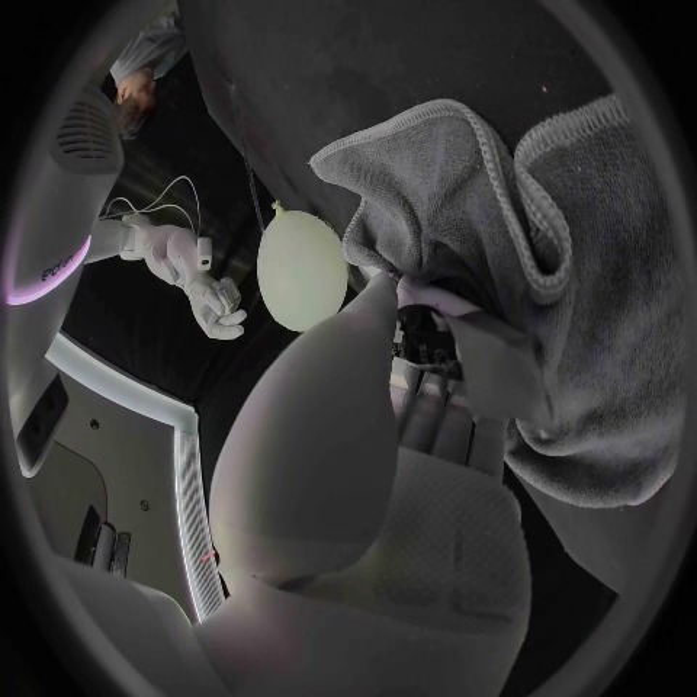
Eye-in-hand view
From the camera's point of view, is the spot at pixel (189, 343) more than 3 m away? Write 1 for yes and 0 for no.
0

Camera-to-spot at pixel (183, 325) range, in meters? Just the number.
1.079

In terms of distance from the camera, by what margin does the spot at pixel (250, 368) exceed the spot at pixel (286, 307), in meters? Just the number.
0.886

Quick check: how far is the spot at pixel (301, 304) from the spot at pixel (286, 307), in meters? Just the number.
0.027

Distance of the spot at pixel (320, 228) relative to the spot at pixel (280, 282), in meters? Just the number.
0.091

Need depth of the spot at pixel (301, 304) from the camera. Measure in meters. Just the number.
0.310

